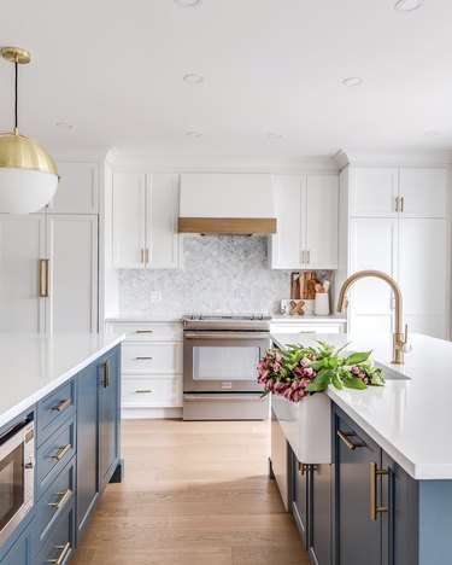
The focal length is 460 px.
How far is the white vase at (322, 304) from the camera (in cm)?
458.6
